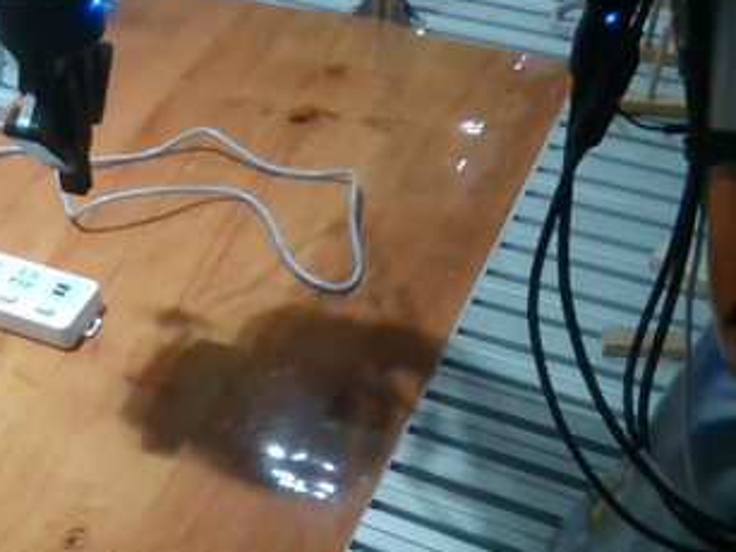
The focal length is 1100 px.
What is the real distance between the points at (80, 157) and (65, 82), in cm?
8.8
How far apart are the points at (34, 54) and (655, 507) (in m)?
0.494
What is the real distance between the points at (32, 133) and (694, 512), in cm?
48.6
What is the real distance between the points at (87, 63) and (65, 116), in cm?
4.0
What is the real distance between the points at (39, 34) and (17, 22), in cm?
1.5
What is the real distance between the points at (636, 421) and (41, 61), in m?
0.455
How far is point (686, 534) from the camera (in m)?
0.682
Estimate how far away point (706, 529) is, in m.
0.669
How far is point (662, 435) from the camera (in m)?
0.691
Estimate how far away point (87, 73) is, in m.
0.774
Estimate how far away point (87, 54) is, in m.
0.770
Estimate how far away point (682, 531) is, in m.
0.684
